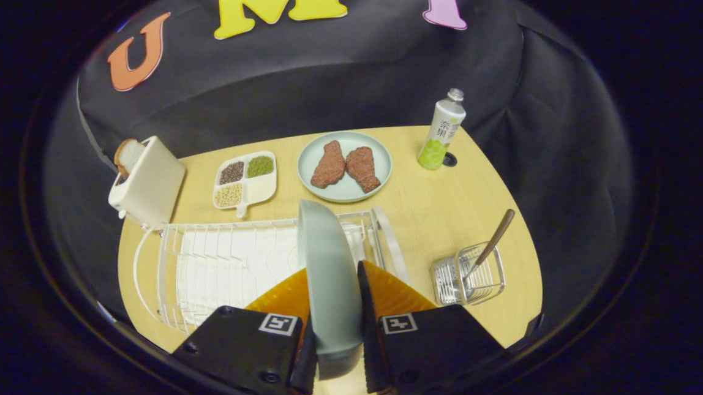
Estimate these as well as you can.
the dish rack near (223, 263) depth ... 29.7 centimetres
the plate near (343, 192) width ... 21.6 centimetres
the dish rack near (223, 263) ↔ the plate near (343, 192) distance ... 29.6 centimetres
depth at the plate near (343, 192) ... 40.8 centimetres
